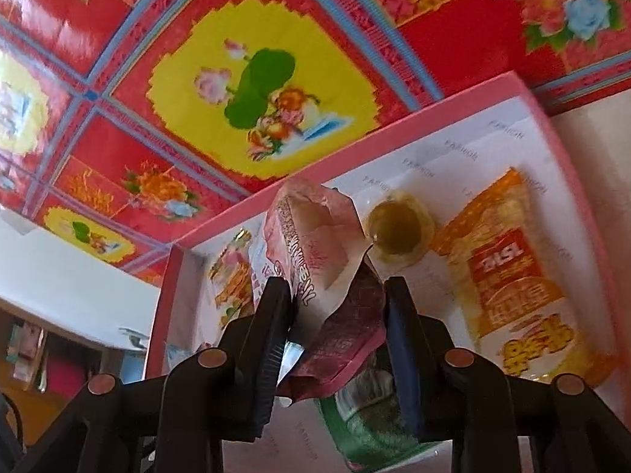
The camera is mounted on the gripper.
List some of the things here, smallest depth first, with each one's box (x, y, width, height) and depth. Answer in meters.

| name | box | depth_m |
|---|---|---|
| orange snack packet | [431, 169, 184, 217] | 0.112 |
| round brown candy | [368, 200, 54, 56] | 0.179 |
| colorful candy wrapper | [209, 230, 46, 100] | 0.228 |

